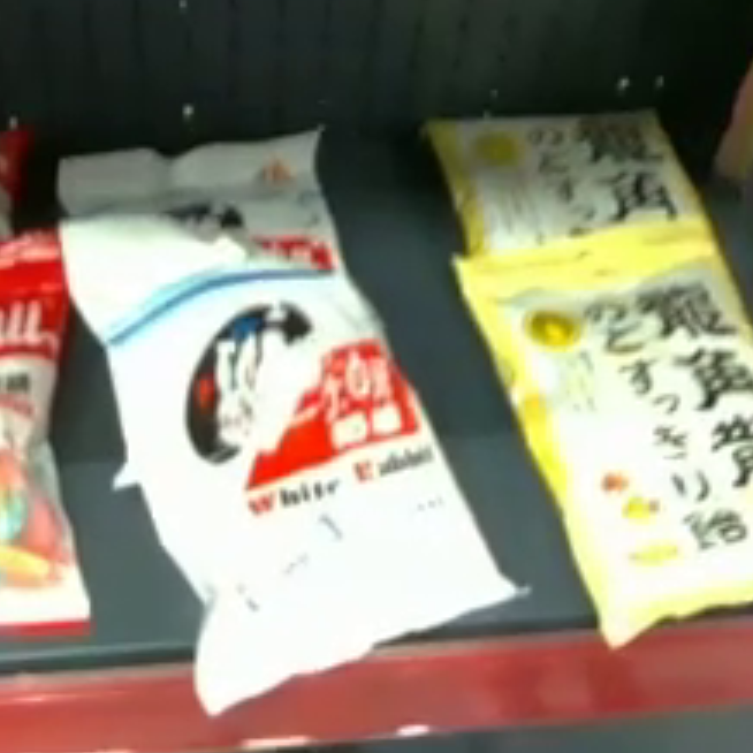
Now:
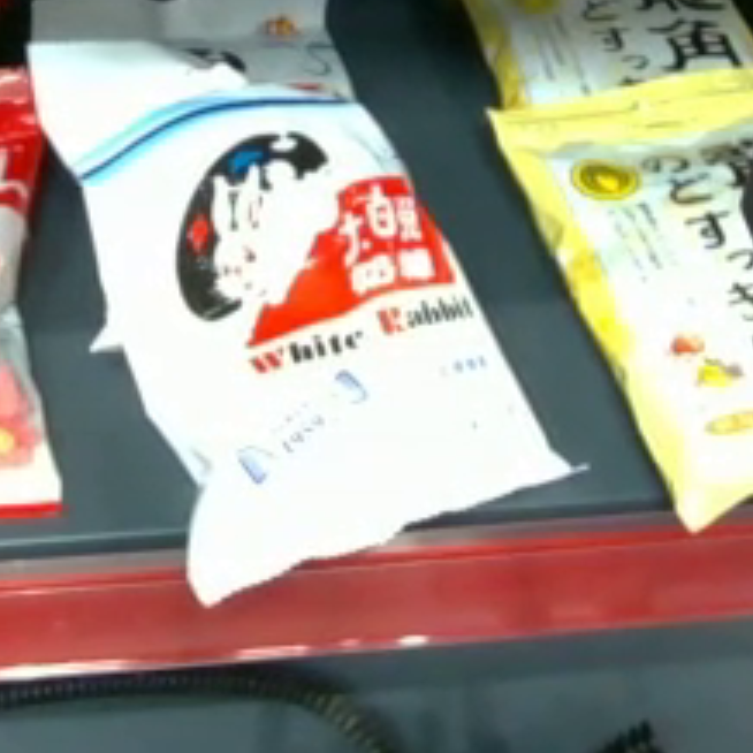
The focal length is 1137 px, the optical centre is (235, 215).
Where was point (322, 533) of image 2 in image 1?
[308, 651]
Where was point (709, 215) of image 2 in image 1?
[640, 363]
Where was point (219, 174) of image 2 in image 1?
[222, 340]
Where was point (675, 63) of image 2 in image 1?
[618, 214]
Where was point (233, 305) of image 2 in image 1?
[233, 451]
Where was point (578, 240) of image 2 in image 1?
[528, 382]
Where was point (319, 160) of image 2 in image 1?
[306, 328]
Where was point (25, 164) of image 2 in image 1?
[55, 315]
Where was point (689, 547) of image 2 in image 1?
[617, 655]
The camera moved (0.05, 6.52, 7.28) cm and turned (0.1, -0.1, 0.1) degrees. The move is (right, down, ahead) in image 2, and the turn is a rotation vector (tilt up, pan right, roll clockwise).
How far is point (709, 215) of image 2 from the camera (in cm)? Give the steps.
Match in image 1: (640, 363)
Lens distortion: small
Without the rotation = (640, 363) rotated by (-0.1, 0.1, -0.1) degrees = (643, 364)
Parallax in y = 364 - 215 = 149 px
Pixels from centre = 364 - 215 = 149 px
Depth = (focal length · move down - pixels from centre · move ahead) / parallax = (1137 · 6.52 - 149 · 7.28) / 149 = (7413.24 - 1084.72) / 149 = 6328.52 / 149 = 42.5 cm
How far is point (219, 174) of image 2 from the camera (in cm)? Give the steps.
Match in image 1: (222, 340)
Lens distortion: small
Without the rotation = (222, 340) rotated by (-0.1, 0.1, -0.1) degrees = (224, 342)
Parallax in y = 342 - 174 = 168 px
Pixels from centre = 342 - 215 = 127 px
Depth = (focal length · move down - pixels from centre · move ahead) / parallax = (1137 · 6.52 - 127 · 7.28) / 168 = (7413.24 - 924.56) / 168 = 6488.68 / 168 = 38.6 cm
